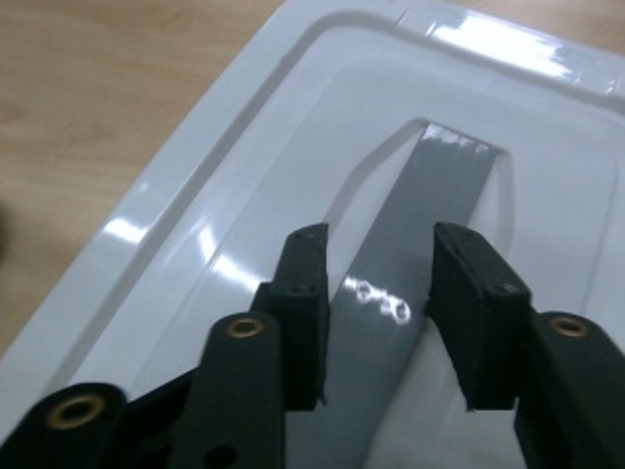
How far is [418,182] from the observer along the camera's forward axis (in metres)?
0.14

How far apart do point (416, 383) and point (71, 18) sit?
0.20 meters

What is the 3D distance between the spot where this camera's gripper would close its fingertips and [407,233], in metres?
0.01

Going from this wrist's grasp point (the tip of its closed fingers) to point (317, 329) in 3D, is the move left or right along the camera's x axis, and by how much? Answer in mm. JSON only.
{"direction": "left", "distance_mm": 17}

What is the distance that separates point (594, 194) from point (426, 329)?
8.2 centimetres

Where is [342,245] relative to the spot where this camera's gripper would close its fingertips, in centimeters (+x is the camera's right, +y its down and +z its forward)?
(-0.9, -0.5, 0.9)

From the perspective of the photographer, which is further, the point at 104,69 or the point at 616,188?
the point at 104,69

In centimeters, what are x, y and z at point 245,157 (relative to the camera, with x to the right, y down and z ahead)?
(-2.3, -2.7, 15.0)

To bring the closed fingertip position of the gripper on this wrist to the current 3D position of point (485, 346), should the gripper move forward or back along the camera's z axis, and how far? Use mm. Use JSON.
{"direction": "back", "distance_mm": 38}

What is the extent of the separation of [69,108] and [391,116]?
121 millimetres

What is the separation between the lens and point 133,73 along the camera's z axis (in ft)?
0.56

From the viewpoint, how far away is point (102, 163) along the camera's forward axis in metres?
0.15

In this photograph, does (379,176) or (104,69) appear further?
(104,69)

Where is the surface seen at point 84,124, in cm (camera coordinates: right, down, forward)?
(-8.3, -4.1, 16.2)

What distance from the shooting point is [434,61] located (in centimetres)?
16.1

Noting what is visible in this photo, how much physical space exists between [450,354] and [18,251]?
136mm

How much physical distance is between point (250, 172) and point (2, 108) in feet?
0.33

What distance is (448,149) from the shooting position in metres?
0.14

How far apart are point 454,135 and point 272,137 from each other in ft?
0.21

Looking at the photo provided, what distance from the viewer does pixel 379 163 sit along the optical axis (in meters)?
0.14

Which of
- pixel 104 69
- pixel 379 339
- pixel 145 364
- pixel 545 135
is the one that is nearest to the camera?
pixel 379 339

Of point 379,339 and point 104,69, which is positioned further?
point 104,69

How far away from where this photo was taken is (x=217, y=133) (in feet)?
0.51

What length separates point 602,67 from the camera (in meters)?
0.15

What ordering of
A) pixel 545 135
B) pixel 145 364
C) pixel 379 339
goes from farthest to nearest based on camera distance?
pixel 545 135
pixel 145 364
pixel 379 339

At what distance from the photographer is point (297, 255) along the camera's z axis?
9.1 centimetres

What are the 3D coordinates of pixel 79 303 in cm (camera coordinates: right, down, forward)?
(-7.0, 2.1, 13.3)
